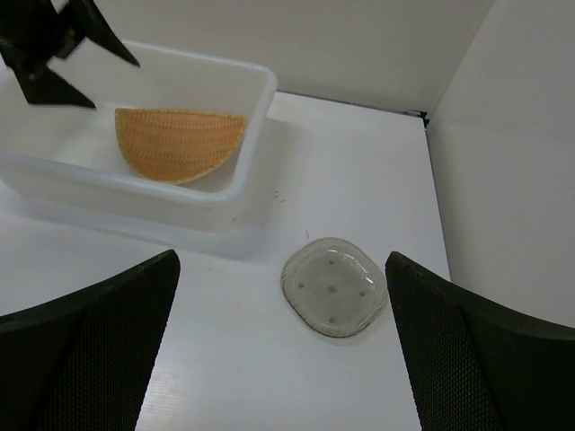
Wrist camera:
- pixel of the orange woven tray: 178,142
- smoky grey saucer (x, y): 334,285
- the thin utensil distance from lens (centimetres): no thin utensil in view
